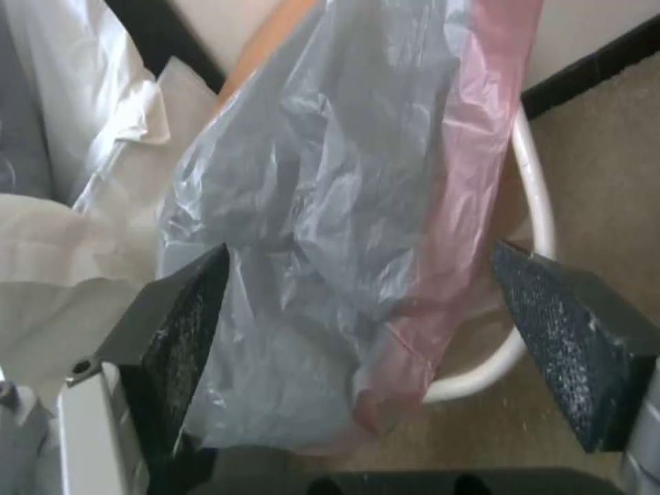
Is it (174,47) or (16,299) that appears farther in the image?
(174,47)

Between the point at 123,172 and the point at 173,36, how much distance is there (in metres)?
0.285

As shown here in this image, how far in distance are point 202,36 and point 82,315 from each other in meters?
0.515

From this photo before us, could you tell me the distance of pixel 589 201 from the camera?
0.547 metres

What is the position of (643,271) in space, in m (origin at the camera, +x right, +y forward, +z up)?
(0.447, 0.464, -0.028)

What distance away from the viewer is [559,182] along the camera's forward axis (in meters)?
0.593

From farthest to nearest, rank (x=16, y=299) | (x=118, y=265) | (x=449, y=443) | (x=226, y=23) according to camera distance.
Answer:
(x=226, y=23) > (x=449, y=443) > (x=118, y=265) > (x=16, y=299)

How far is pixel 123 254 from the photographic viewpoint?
448 millimetres

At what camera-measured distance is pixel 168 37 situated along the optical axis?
0.688 m

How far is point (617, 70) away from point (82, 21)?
963 mm

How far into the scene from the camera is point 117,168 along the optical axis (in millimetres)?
537

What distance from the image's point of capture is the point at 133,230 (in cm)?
52.3

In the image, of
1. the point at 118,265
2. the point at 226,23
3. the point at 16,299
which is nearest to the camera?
the point at 16,299

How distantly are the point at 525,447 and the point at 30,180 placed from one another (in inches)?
32.67

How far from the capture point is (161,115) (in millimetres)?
586

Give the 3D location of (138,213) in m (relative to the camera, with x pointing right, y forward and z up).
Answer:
(-0.309, 0.538, 0.040)

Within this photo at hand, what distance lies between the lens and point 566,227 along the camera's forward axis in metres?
0.553

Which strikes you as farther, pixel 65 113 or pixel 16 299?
pixel 65 113

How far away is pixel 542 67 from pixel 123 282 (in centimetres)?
76.4

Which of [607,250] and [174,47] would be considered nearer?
[607,250]

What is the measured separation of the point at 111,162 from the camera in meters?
0.535

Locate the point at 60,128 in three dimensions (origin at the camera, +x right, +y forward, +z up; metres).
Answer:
(-0.475, 0.585, 0.157)

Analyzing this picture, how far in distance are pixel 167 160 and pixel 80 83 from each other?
179 millimetres
